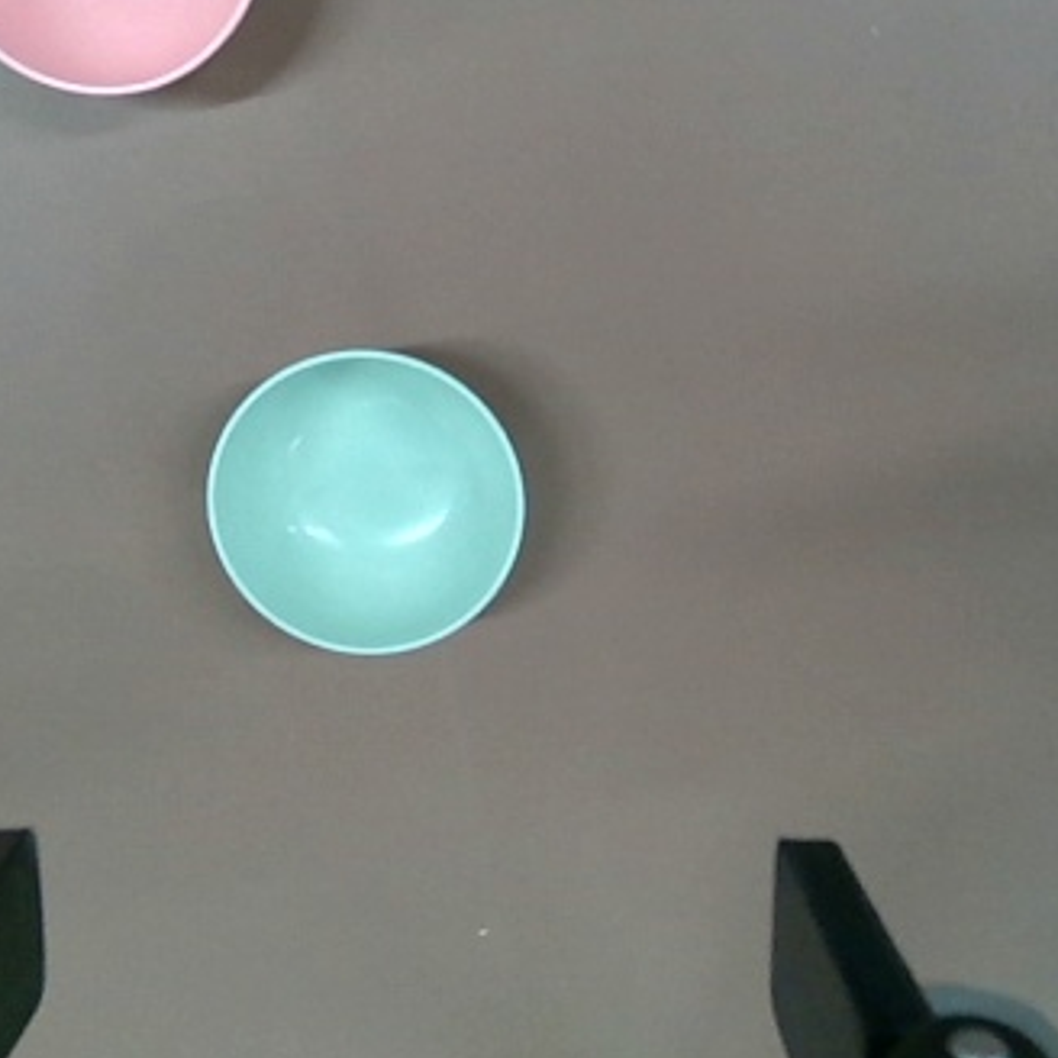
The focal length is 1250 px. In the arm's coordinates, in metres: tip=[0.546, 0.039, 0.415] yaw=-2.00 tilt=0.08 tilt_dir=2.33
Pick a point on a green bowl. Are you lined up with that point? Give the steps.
Green bowl: pixel (359, 479)
Going straight down, the gripper lands at: (497, 365)
Offset right in the picture ≈ -0.065 m
Offset up in the picture ≈ -0.053 m
Picture right, in the arm's axes = (cos(yaw), sin(yaw)) = (cos(-2.00), sin(-2.00)) = (-0.416, -0.909)
Picture up, in the arm's axes = (-sin(yaw), cos(yaw)) = (0.909, -0.416)
Move = offset right · picture right + offset up · picture up = -0.065 · (-0.416, -0.909) + (-0.053) · (0.909, -0.416) = (-0.021, 0.081) m
New position = tip + move = (0.546, 0.039) + (-0.021, 0.081) = (0.525, 0.120) m
Distance to move = √((-0.021)² + 0.081²) = 0.084 m
Lined up (within 0.02 m)? 0.084 ≥ 0.02, so no
